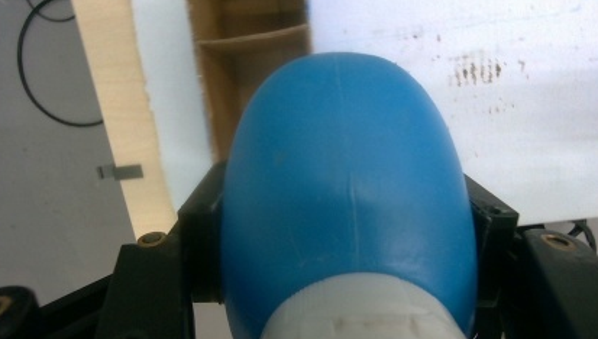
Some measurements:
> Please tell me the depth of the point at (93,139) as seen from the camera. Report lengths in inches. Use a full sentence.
Relative to the camera, the point at (93,139) sits at a depth of 44.6in.
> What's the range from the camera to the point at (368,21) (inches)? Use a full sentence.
The range from the camera to the point at (368,21) is 16.2in.
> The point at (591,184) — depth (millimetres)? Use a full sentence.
From the lens, the point at (591,184) is about 470mm away.
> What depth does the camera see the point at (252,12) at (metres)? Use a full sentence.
From where the picture was taken, the point at (252,12) is about 0.408m away.
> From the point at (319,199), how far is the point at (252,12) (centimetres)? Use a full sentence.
The point at (319,199) and the point at (252,12) sit about 40.6cm from each other.
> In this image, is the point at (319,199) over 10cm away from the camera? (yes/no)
No
